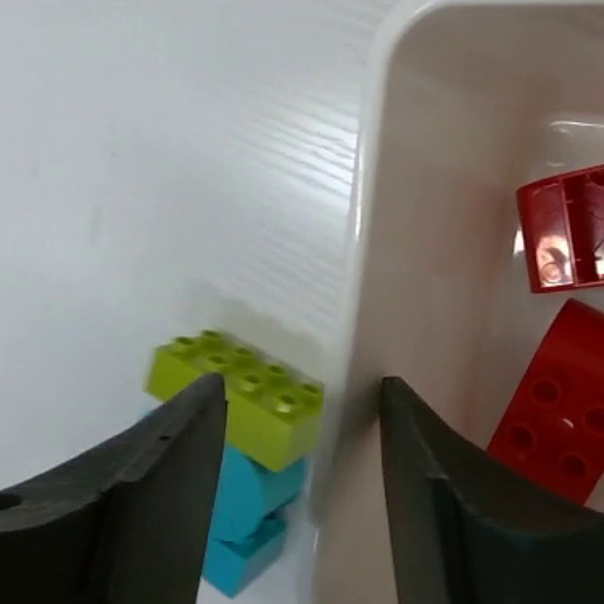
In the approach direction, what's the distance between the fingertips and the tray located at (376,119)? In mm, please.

34 mm

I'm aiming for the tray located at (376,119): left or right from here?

right

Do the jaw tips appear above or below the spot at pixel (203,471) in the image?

above

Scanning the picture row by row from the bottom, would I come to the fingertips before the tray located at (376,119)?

yes

